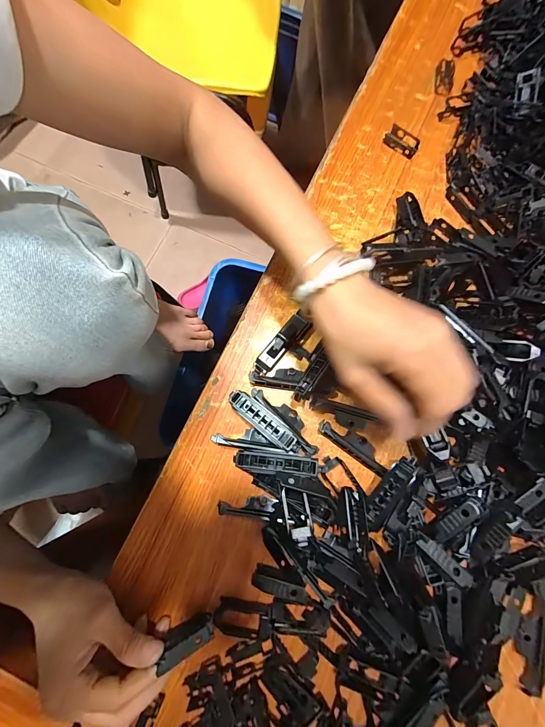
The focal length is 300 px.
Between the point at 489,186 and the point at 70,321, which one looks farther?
the point at 489,186

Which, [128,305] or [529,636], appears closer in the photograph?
[128,305]

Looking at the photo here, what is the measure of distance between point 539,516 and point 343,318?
0.24m

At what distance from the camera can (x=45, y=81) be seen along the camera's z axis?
17.7 cm

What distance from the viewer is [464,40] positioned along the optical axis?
0.38 metres

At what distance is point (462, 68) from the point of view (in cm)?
37.9

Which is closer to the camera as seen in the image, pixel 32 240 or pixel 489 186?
pixel 32 240

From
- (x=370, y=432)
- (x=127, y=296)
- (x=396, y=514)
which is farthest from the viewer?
(x=370, y=432)

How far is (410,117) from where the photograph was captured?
37.0 cm

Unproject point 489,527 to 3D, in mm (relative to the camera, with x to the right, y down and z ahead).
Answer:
(169, 128, 236)

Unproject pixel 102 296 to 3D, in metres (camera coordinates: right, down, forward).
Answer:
(-0.101, -0.040, 0.180)

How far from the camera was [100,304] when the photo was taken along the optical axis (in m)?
0.18

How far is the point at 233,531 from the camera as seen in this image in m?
0.28

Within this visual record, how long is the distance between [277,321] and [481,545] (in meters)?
0.26

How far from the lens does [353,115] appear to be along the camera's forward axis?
0.36 m

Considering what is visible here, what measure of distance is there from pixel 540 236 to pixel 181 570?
0.49 m

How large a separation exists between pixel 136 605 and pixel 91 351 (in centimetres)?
22.9

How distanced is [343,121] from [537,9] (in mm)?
263

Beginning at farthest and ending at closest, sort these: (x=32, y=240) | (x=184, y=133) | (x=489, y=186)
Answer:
1. (x=489, y=186)
2. (x=184, y=133)
3. (x=32, y=240)

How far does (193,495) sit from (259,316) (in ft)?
0.61

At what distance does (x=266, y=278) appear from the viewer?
331 millimetres

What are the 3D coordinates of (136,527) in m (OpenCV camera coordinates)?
(-0.123, 0.149, 0.275)

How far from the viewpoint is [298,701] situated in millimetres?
234
